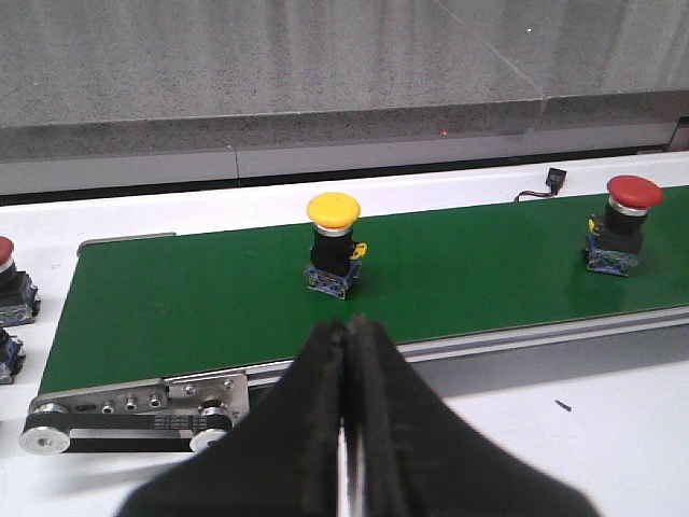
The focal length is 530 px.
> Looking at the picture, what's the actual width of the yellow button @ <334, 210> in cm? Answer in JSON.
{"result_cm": 3.8}
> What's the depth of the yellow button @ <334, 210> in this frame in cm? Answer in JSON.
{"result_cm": 36.9}
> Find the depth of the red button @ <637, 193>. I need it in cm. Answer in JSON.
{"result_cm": 39.4}
